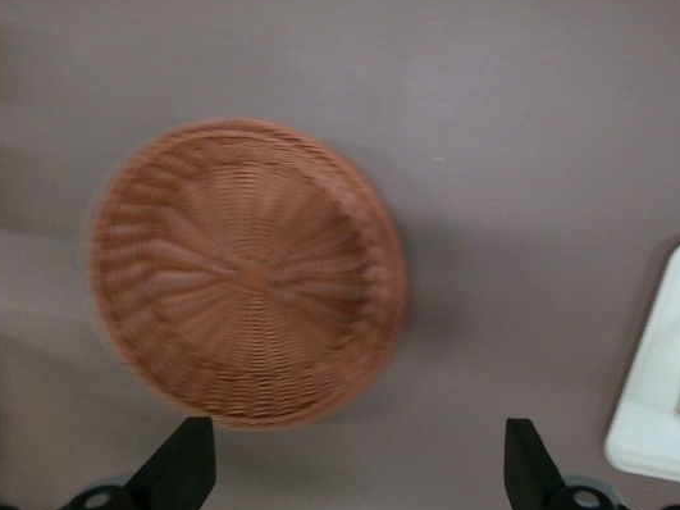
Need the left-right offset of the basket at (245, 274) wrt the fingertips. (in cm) left by 14 cm
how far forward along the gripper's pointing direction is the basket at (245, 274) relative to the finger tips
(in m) roughly 0.33 m
